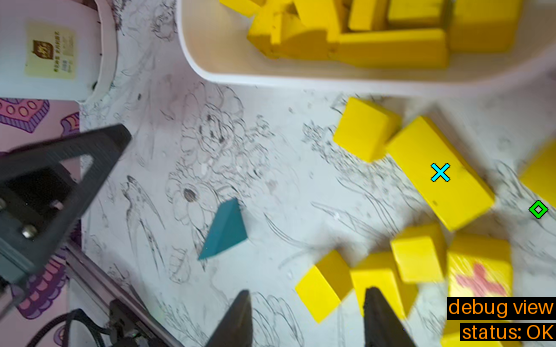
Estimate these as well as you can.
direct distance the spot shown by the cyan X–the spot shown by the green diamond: 5.2cm
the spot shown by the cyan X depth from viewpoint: 16.0cm
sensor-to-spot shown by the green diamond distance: 14.5cm
